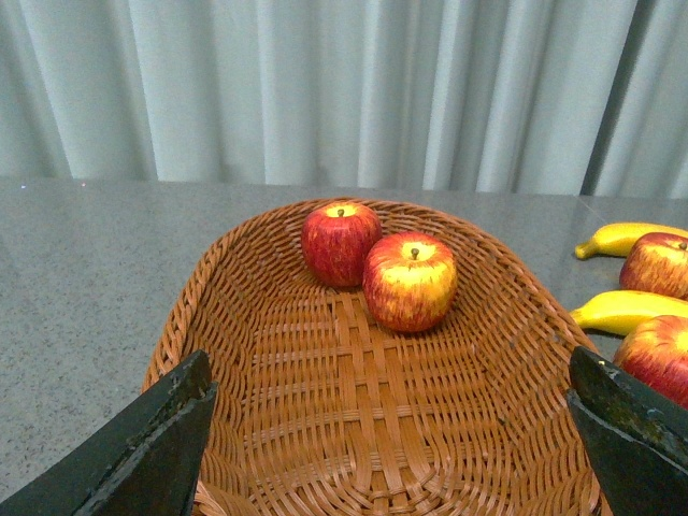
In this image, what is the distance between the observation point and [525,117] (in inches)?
24.09

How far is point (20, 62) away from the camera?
59.9cm

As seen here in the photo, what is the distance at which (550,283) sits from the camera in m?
0.426

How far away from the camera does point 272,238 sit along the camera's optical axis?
38.9 cm

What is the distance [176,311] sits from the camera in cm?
26.3

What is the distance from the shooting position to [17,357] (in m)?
0.317

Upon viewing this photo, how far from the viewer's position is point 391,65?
1.901ft

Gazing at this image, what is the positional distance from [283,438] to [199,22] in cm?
55.4

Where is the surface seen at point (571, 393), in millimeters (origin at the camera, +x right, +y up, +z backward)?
(52, -30, -98)

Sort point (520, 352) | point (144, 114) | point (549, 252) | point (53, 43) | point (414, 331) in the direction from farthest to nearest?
point (144, 114) → point (53, 43) → point (549, 252) → point (414, 331) → point (520, 352)

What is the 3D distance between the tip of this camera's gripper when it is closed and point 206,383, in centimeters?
4.0

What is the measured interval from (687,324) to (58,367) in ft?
1.399

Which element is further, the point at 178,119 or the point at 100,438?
the point at 178,119

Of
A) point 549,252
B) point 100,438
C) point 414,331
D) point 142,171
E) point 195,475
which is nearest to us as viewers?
point 100,438

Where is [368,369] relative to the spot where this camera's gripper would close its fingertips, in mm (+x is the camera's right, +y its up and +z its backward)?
(8, -52, -198)

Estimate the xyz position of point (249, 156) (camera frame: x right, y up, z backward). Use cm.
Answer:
(-14.7, 16.9, -66.9)

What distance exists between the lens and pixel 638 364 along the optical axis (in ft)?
0.834

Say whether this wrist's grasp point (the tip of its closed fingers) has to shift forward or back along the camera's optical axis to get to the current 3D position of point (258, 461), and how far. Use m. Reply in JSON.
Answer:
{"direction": "forward", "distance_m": 0.132}

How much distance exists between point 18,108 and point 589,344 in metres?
0.776

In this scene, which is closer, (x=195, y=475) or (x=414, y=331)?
(x=195, y=475)

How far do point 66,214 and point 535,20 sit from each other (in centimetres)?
64.5

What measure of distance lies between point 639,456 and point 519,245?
45.0 centimetres

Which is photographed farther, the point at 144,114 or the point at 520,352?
the point at 144,114

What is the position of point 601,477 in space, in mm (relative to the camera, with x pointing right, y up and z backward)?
(53, -44, -88)

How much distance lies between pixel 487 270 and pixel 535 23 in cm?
39.1

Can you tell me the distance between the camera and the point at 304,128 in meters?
0.625

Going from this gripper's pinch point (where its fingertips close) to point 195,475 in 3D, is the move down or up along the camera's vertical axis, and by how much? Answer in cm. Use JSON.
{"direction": "down", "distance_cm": 2.4}
